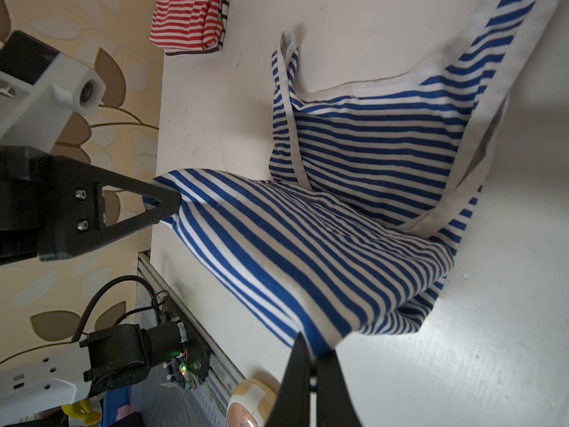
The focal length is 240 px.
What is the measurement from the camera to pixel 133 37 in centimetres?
60.0

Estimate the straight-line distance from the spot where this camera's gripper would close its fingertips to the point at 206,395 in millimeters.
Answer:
467

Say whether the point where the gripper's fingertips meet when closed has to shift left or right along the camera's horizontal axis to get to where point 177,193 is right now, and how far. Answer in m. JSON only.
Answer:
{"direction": "left", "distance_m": 0.098}

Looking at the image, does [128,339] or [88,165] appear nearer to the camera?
[88,165]

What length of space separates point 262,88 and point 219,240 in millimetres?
249

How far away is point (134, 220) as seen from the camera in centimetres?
20.3

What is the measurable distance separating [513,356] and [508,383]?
1.8 cm

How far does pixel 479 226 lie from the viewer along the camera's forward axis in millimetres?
156

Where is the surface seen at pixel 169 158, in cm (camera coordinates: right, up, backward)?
(-25.7, 11.8, -57.3)

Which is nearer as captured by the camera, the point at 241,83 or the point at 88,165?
the point at 88,165

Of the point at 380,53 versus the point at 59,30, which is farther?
the point at 59,30

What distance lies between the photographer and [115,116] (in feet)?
2.04

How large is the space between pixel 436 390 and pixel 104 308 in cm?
82.7

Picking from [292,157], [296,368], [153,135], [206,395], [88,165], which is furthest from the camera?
[153,135]

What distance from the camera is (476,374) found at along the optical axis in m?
0.16

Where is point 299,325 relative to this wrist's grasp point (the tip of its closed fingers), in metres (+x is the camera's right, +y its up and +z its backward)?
(-0.004, 0.009, 0.003)

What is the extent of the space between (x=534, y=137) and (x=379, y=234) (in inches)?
4.49

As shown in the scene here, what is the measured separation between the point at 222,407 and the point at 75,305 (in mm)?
508

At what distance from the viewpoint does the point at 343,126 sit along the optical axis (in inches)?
9.11

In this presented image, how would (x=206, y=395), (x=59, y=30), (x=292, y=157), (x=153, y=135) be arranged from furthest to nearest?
(x=153, y=135), (x=59, y=30), (x=206, y=395), (x=292, y=157)

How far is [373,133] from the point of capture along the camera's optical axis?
209 millimetres

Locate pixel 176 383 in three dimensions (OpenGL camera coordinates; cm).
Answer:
(-21.4, -32.1, -51.9)

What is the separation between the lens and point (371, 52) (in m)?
0.21

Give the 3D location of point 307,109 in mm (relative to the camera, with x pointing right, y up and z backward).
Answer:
(27, 108, -260)

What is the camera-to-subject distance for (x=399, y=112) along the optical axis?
19.3 cm

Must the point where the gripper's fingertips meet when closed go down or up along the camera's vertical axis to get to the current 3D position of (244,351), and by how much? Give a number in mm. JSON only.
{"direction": "down", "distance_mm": 147}

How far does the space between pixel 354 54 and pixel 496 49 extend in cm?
12.0
